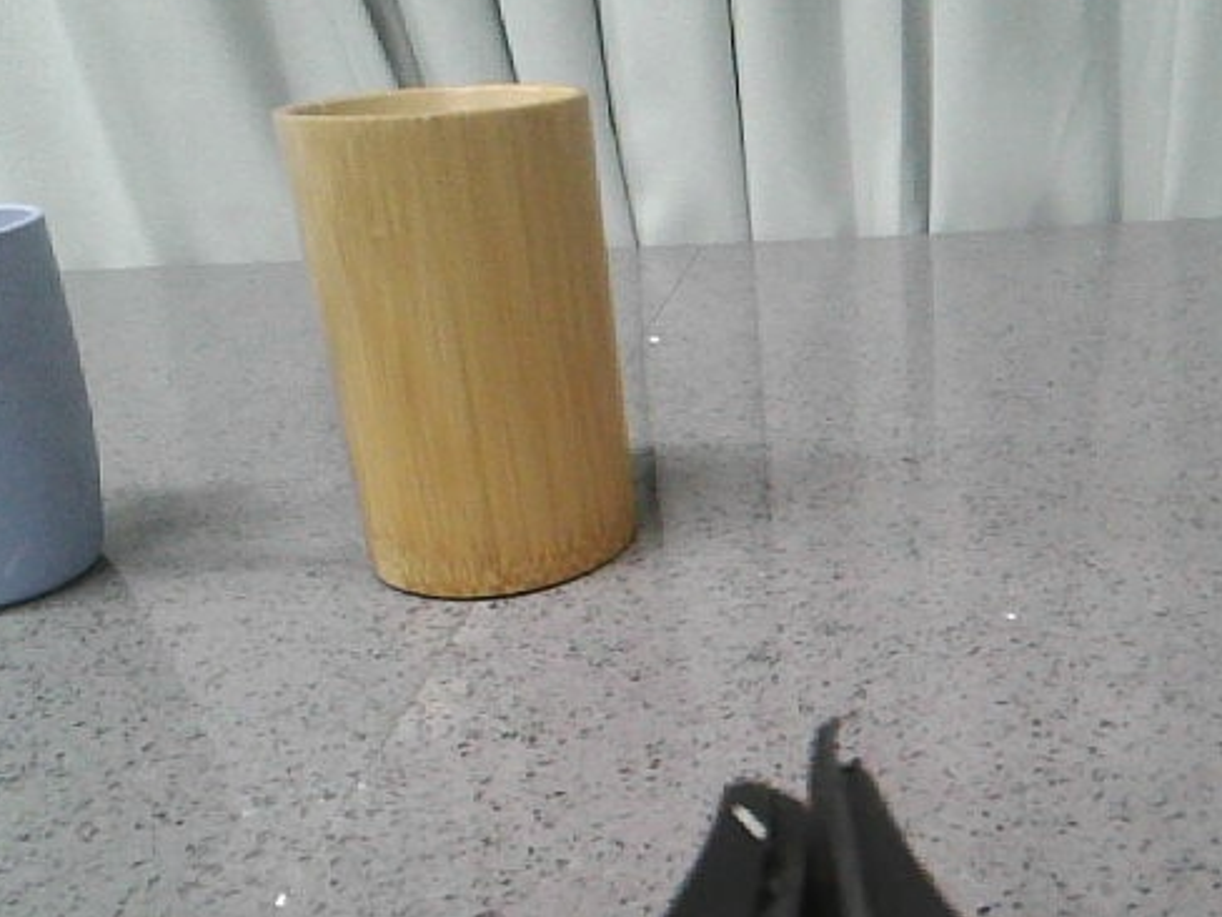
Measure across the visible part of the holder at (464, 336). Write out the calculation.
Actual span: about 7.8 cm
Edge pixels: (329, 360), (617, 320)
Apparent span = sqrt((617 - 329)^2 + (360 - 320)^2) = 291 px
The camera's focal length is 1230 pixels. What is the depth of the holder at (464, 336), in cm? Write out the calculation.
Distance from the camera = focal length * actual span / apparent span = 1230 * 7.8 / 291 = 33.0 cm
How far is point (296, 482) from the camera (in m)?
0.442
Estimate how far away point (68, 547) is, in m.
0.371
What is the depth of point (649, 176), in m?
0.747
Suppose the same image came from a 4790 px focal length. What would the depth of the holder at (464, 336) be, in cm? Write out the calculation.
Distance from the camera = focal length * actual span / apparent span = 4790 * 7.8 / 291 = 128.4 cm
